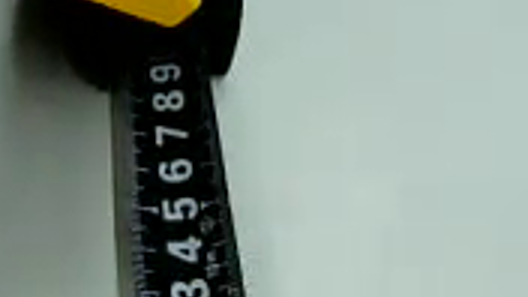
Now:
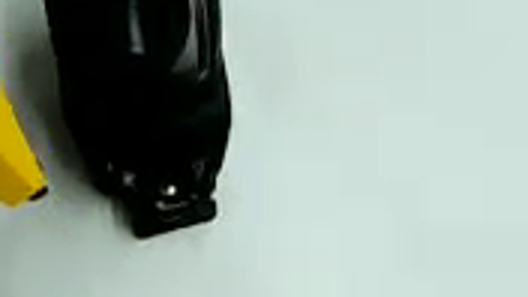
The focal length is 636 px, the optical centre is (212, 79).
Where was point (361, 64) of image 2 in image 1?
out of view
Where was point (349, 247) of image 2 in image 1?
[352, 173]
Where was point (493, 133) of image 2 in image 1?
out of view
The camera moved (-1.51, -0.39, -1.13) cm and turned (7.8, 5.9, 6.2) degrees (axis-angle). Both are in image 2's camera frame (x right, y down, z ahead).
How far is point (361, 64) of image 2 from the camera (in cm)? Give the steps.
In image 1: out of view, so can't triangulate
Depth: about 22.5 cm
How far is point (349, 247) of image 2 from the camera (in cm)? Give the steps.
In image 1: (352, 173)
Lens distortion: too large to triangulate
Depth: about 17.5 cm
